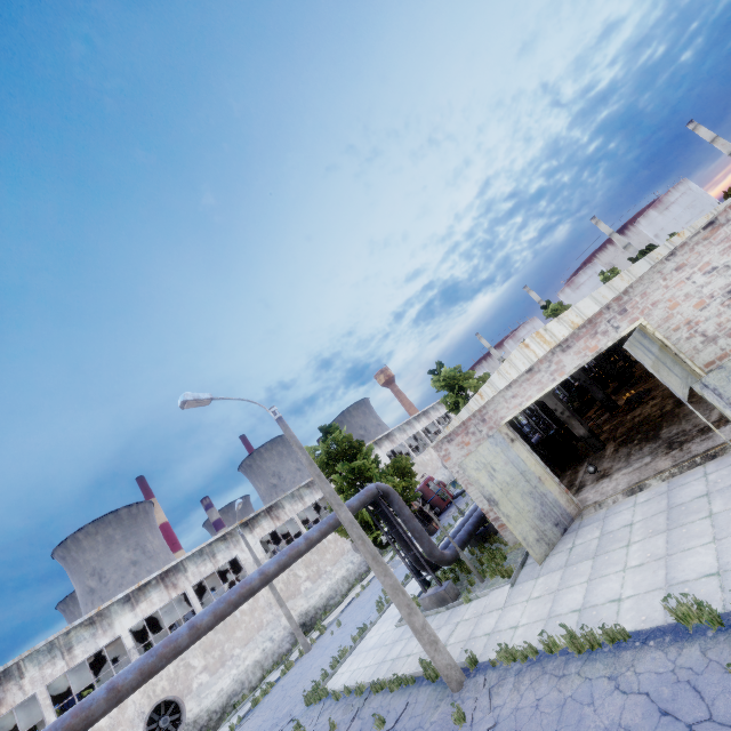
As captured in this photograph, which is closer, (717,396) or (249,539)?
(717,396)

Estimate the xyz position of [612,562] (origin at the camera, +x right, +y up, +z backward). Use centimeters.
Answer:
(625, -498, -923)

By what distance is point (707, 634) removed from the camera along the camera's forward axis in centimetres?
586

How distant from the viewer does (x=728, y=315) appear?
9.48m

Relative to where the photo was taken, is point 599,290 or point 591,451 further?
point 591,451

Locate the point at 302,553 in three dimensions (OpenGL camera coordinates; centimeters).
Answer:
(-215, -639, -1242)

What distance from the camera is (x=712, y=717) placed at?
4812 millimetres

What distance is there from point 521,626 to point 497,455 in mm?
5110

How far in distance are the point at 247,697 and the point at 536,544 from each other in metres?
23.6

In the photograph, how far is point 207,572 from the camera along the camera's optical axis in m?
27.2

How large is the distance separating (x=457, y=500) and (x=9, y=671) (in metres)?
31.4

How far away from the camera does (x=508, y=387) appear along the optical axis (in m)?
13.5

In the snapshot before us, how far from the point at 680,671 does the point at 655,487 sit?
6.68 m

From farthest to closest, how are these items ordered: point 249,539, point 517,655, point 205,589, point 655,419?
point 205,589 → point 249,539 → point 655,419 → point 517,655

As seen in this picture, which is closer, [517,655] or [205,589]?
[517,655]

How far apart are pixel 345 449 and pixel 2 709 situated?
73.8 ft

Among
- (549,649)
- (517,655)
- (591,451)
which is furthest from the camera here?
(591,451)

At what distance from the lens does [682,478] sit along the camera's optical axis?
1038 centimetres

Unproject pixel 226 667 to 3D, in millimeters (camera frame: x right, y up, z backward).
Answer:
(-9267, -20173, -24406)

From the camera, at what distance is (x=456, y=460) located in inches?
618

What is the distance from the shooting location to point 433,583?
16.3 m

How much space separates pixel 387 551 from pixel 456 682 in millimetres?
28661

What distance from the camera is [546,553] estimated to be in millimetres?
11711
